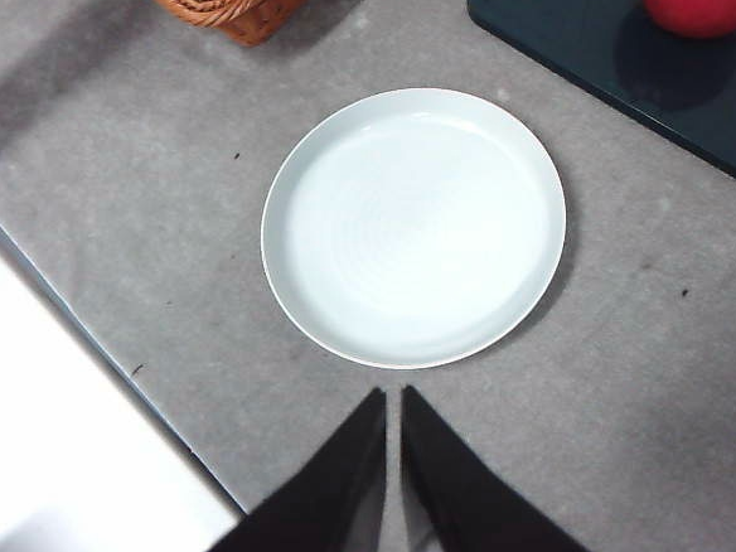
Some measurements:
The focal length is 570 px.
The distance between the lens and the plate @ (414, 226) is 0.357 metres.
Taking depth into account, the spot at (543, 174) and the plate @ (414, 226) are 0.085 metres apart.
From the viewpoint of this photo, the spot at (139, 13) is 0.475 metres away.
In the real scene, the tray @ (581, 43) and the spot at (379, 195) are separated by 0.169 metres, point to point.
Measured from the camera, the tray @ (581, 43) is 0.372 metres away.
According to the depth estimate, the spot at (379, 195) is 0.369 metres from the camera.
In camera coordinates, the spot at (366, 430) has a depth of 0.100 metres.
